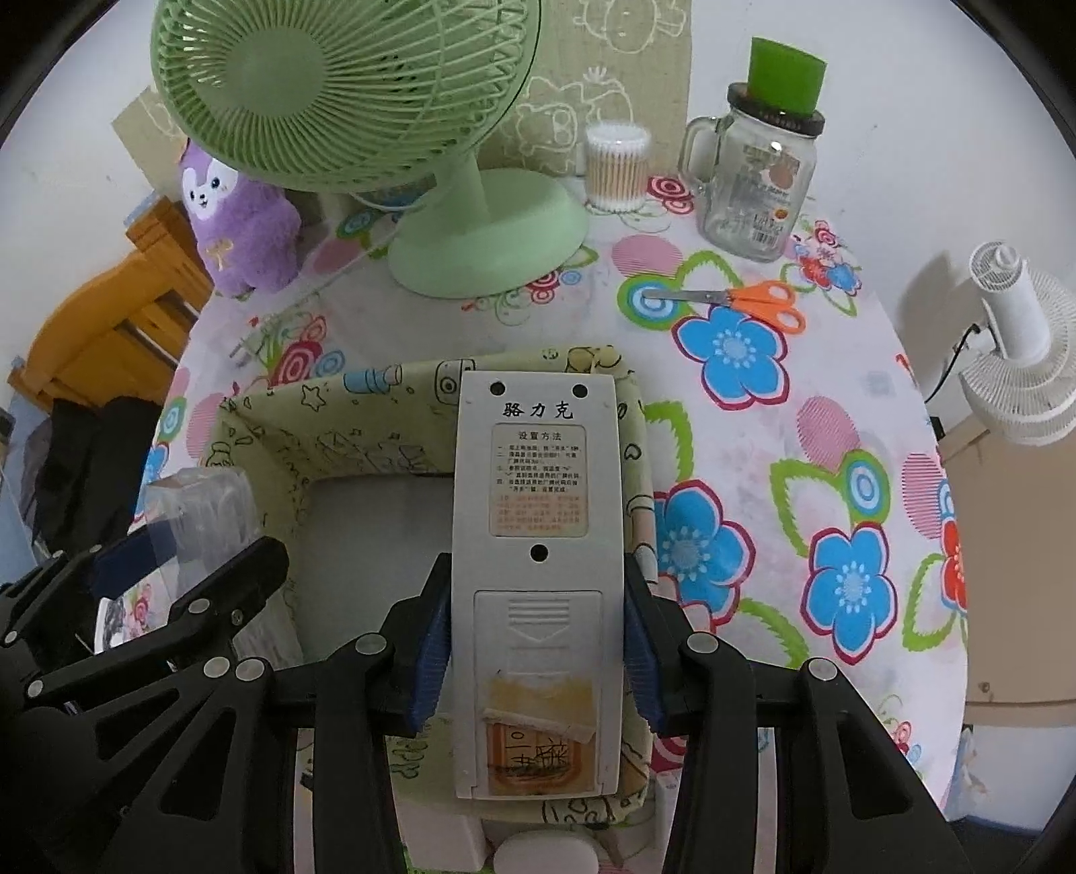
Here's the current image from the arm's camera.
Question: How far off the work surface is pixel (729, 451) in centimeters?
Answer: 0.0 cm

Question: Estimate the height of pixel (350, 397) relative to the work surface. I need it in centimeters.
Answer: 9.4 cm

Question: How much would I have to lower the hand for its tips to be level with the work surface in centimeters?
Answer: 8.9 cm

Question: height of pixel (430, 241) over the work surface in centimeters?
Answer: 2.0 cm

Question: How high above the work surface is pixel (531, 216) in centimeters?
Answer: 2.2 cm

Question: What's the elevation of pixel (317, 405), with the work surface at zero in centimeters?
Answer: 9.2 cm

